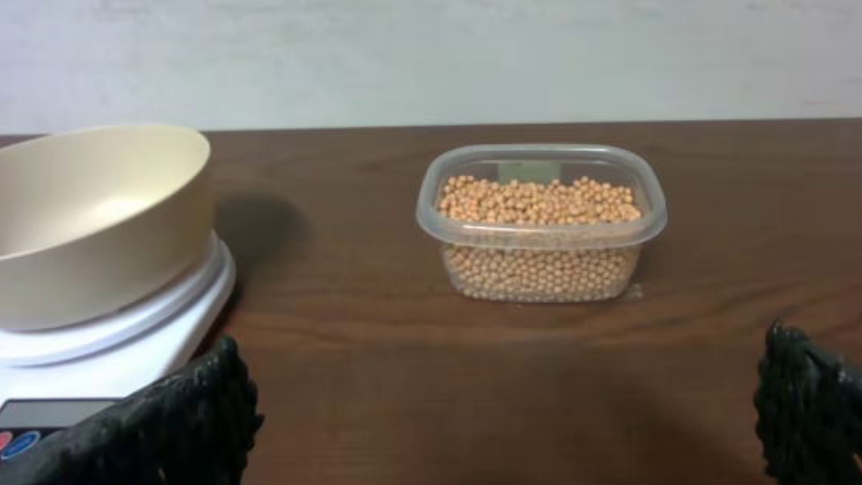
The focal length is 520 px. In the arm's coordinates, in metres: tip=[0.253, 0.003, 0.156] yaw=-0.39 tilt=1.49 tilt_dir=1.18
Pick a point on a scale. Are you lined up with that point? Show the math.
Scale: pixel (67, 368)
Where the gripper would land if it went straight down: below the picture
Gap right in the picture ≈ -0.243 m
Gap up in the picture ≈ 0.136 m
Picture right, in the arm's axes = (cos(yaw), sin(yaw)) = (cos(-0.39), sin(-0.39)) = (0.925, -0.380)
Picture up, in the arm's axes = (-sin(yaw), cos(yaw)) = (0.380, 0.925)
Move = gap right × picture right + gap up × picture up = -0.243 × (0.925, -0.380) + 0.136 × (0.380, 0.925) = (-0.173, 0.218) m
New position = tip + move = (0.253, 0.003) + (-0.173, 0.218) = (0.080, 0.221) m
Length of the move = √((-0.173)² + 0.218²) = 0.278 m
Lined up (within 0.02 m)? 0.278 ≥ 0.02, so no
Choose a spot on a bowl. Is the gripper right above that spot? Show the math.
Bowl: pixel (103, 200)
Where the gripper would land if it went straight down: below the picture
Gap right in the picture ≈ -0.293 m
Gap up in the picture ≈ 0.262 m
Picture right, in the arm's axes = (cos(yaw), sin(yaw)) = (cos(-0.39), sin(-0.39)) = (0.925, -0.380)
Picture up, in the arm's axes = (-sin(yaw), cos(yaw)) = (0.380, 0.925)
Move = gap right × picture right + gap up × picture up = -0.293 × (0.925, -0.380) + 0.262 × (0.380, 0.925) = (-0.171, 0.354) m
New position = tip + move = (0.253, 0.003) + (-0.171, 0.354) = (0.082, 0.357) m
Length of the move = √((-0.171)² + 0.354²) = 0.393 m
Lined up (within 0.02 m)? 0.393 ≥ 0.02, so no
